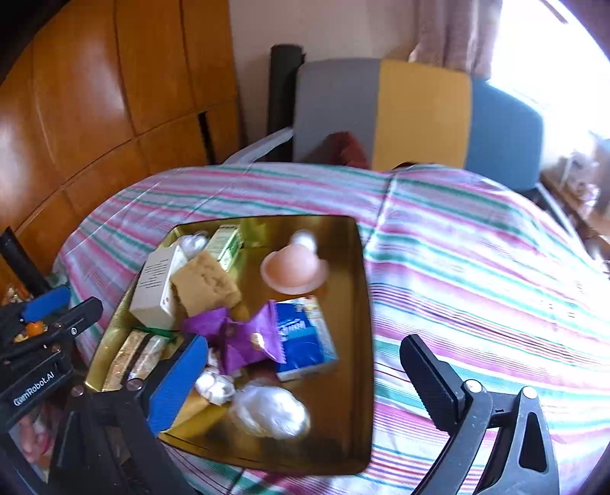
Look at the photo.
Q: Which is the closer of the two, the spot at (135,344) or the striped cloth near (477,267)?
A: spot at (135,344)
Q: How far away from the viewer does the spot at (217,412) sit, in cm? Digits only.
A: 17.7
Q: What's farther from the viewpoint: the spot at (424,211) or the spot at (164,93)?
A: spot at (164,93)
